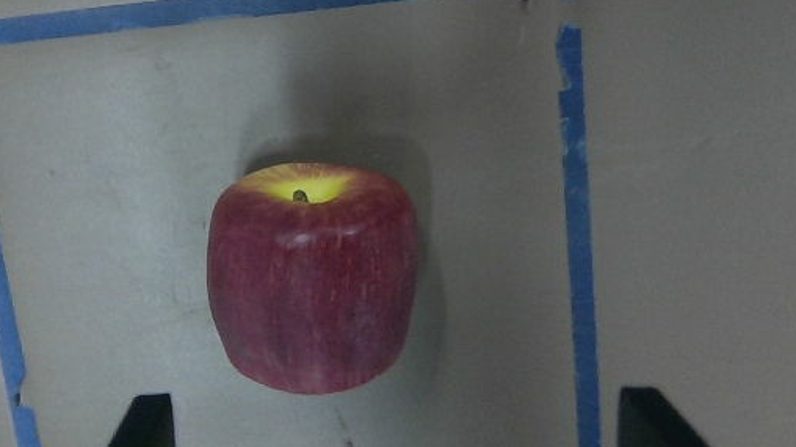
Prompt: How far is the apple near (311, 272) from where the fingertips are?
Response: The Euclidean distance from the gripper fingertips to the apple near (311, 272) is 7.1 centimetres.

